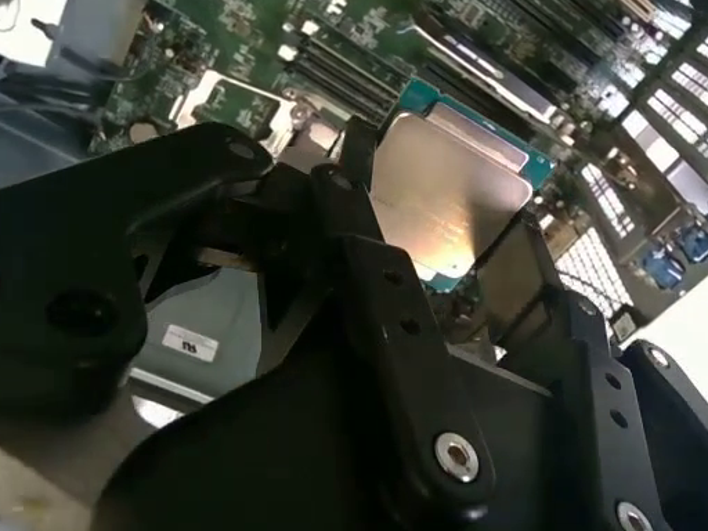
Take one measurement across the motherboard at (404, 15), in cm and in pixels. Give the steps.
Physical size: about 30.5 cm
Edges: (143, 13), (651, 18)
Size in pixels = sqrt((651 - 143)^2 + (18 - 13)^2) = 508 px
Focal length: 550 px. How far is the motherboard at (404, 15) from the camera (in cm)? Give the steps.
Depth = focal length * physical size / size in pixels = 550 * 30.5 / 508 = 33.0 cm
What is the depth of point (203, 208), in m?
0.09
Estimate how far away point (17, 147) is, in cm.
35.3
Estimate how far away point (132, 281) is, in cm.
6.8
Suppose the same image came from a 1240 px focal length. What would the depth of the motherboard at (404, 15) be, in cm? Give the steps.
Depth = focal length * physical size / size in pixels = 1240 * 30.5 / 508 = 74.4 cm
